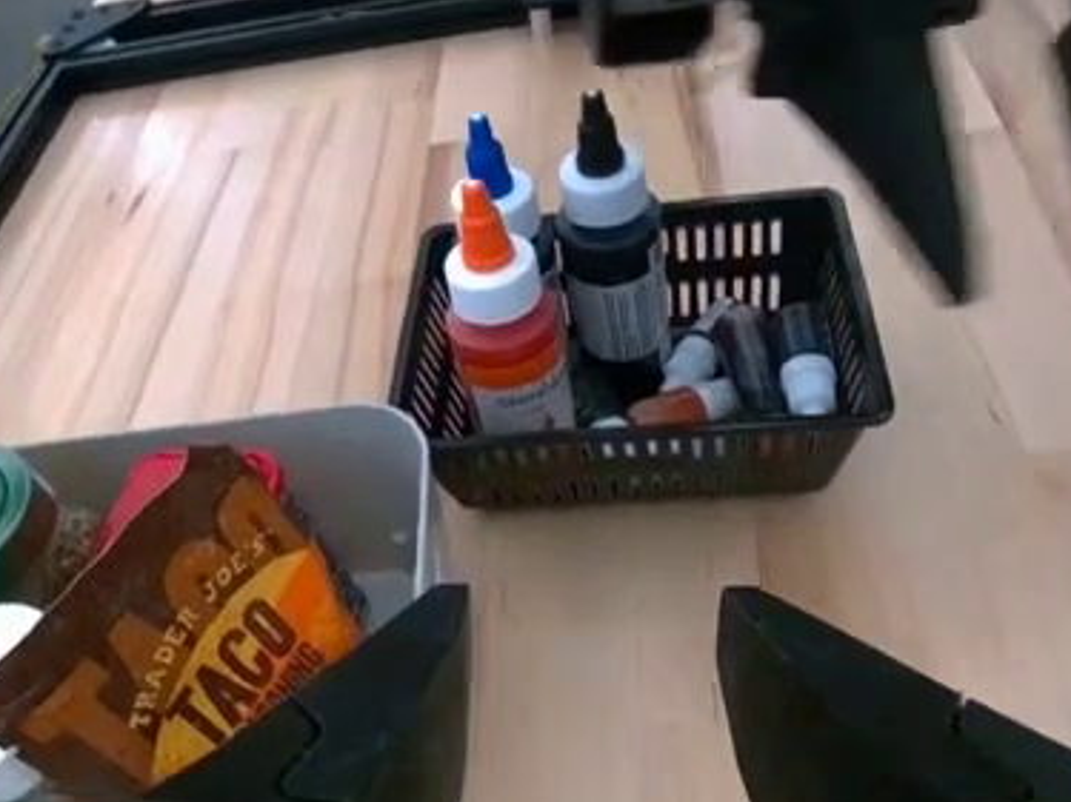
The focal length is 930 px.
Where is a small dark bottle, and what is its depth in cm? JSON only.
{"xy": [612, 264], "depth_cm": 29.4}
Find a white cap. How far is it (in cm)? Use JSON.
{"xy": [492, 295], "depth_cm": 26.3}
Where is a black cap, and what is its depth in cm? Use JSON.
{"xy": [601, 149], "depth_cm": 27.4}
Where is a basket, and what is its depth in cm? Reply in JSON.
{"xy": [758, 249], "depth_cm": 33.7}
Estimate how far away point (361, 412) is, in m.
0.26
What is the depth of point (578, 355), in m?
0.33
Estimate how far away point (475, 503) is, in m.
0.33
